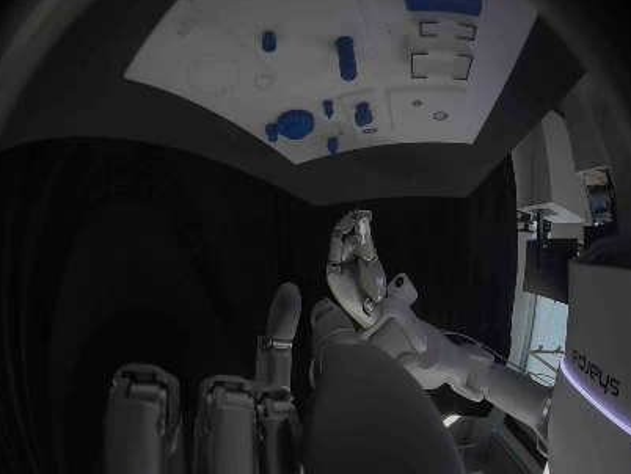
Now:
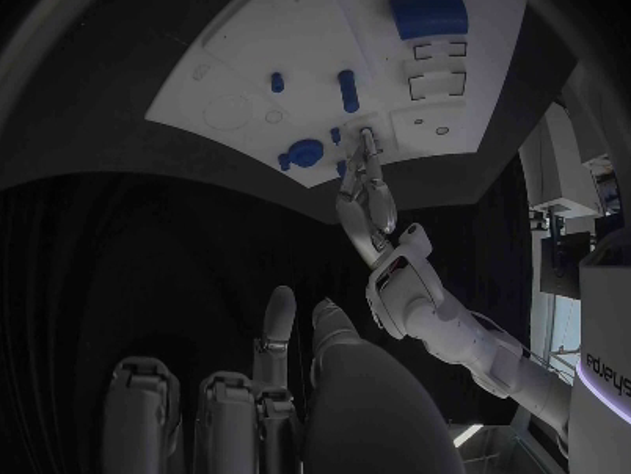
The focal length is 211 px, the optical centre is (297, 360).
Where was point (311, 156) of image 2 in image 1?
[301, 128]
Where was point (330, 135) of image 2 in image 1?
[322, 108]
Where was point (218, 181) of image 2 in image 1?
[201, 150]
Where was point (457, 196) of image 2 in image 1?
[448, 188]
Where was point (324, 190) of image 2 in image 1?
[312, 168]
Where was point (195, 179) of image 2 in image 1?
[176, 147]
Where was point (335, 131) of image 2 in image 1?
[328, 103]
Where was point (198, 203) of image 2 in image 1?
[178, 172]
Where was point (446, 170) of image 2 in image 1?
[440, 158]
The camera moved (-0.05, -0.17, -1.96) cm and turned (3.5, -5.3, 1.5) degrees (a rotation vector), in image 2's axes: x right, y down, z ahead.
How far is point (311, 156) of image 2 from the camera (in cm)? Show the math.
In image 1: (301, 128)
Lens distortion: too large to triangulate
Estimated depth ≈ 29.3 cm
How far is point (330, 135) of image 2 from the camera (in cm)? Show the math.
In image 1: (322, 108)
Lens distortion: too large to triangulate
Estimated depth ≈ 26.3 cm
